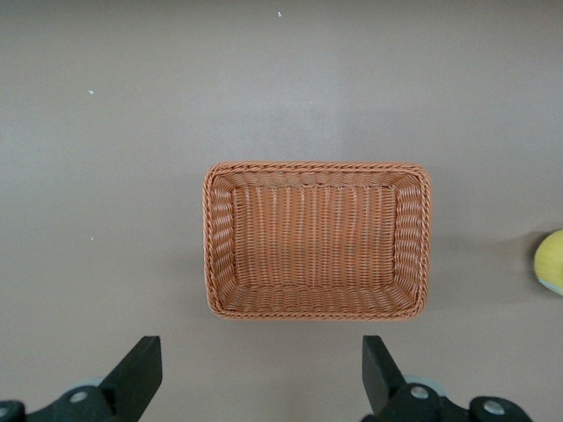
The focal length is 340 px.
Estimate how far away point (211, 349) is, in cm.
60.2
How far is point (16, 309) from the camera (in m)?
0.599
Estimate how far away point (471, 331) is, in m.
0.595
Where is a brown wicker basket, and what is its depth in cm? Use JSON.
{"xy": [311, 241], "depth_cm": 57.8}
